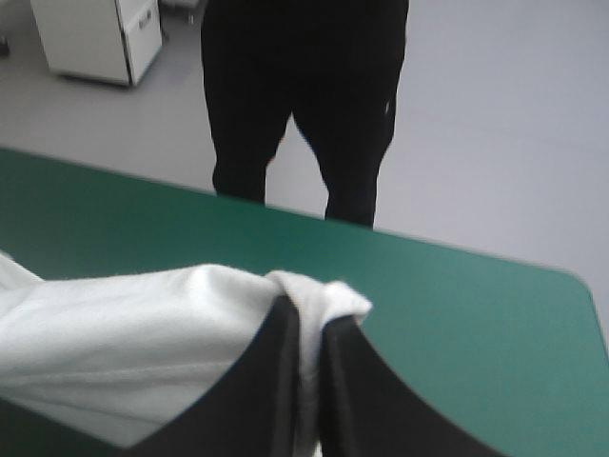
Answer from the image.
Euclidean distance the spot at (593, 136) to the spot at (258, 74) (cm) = 193
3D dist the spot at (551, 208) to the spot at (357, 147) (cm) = 117
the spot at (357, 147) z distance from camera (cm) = 104
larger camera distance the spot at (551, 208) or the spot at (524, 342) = spot at (551, 208)
